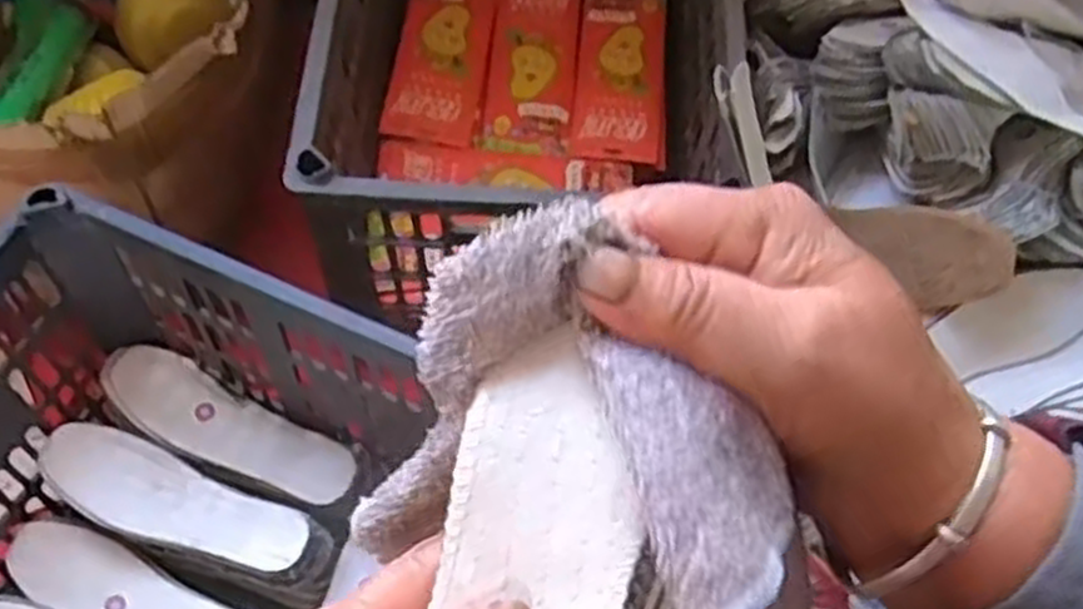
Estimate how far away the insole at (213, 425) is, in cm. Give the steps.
Edges: (105, 362), (345, 496)
Actual size ≈ 22.3 cm
Apparent size = √((345 − 105)² + (496 − 362)²) = 275 px
Focal length ≈ 960 px
Depth = focal length × actual size / apparent size = 960 × 22.3 / 275 = 77.8 cm
